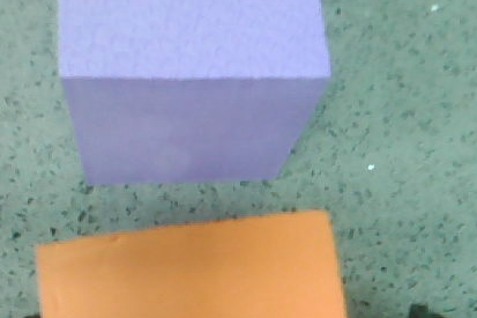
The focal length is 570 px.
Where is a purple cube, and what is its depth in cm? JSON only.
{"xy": [194, 71], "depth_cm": 11.9}
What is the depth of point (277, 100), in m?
0.131
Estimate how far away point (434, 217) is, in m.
0.184
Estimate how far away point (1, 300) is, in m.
0.159
